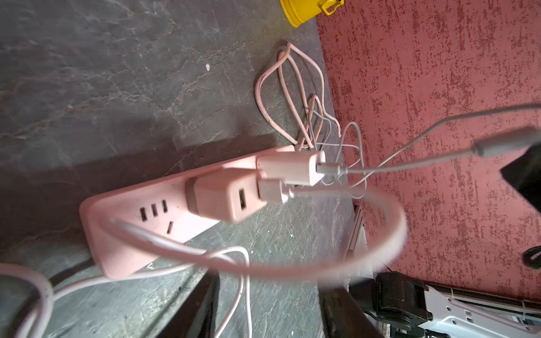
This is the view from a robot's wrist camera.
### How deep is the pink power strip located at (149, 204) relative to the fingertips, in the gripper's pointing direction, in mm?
33 millimeters.

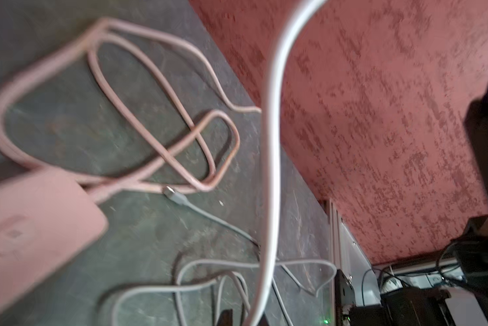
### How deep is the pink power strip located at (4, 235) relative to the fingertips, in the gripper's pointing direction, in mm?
18 millimeters.

